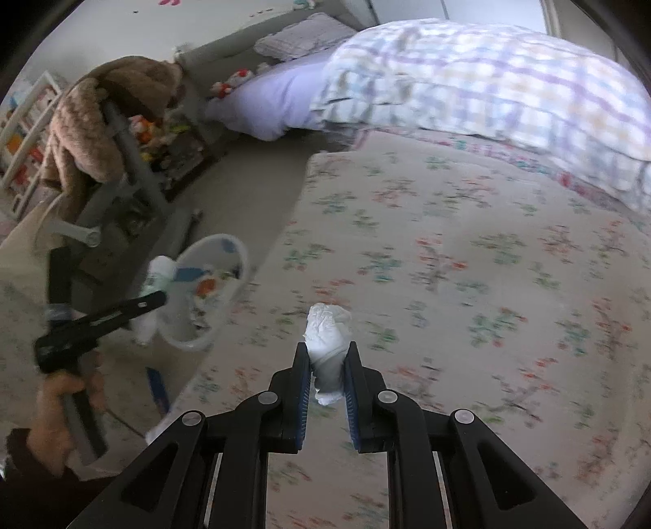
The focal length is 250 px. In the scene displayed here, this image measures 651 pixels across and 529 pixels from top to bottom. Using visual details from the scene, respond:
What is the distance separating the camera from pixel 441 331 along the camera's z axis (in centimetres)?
18.2

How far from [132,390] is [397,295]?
2.373 feet

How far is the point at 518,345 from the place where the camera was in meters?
0.152

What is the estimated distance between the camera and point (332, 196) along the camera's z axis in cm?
30.3

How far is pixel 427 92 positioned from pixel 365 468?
438 millimetres

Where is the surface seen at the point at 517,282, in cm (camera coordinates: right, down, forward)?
(16.6, -0.4, 17.4)

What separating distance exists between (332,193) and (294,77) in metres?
0.589

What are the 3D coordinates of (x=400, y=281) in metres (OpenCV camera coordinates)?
(0.065, -0.004, 0.216)

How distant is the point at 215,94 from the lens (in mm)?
941

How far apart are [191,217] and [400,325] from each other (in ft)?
3.579

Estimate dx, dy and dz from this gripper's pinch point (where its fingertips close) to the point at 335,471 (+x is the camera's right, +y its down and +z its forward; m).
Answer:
(0.005, 0.104, 0.024)

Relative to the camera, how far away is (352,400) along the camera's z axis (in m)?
0.079

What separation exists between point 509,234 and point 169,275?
37.9 centimetres

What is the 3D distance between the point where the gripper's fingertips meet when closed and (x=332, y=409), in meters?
0.079

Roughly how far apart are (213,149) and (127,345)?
4.593 feet

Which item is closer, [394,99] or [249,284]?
[249,284]

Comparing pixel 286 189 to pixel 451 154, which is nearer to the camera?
pixel 451 154

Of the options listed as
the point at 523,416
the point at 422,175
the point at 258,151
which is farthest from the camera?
the point at 258,151

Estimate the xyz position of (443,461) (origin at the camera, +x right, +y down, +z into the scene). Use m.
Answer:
(0.035, 0.053, 0.056)

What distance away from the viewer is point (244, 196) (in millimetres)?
1002

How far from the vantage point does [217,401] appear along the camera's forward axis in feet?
0.701

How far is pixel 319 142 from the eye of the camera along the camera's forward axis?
40.66 inches

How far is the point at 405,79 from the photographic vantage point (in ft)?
0.928

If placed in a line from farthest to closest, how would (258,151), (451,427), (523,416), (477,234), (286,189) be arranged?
1. (258,151)
2. (286,189)
3. (477,234)
4. (523,416)
5. (451,427)

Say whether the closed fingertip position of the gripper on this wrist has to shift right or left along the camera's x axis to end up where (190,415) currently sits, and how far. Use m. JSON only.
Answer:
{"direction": "left", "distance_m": 0.043}

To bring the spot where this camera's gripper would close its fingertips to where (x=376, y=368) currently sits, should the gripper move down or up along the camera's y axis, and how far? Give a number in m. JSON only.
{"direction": "down", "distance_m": 0.028}

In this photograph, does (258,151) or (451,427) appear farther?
(258,151)
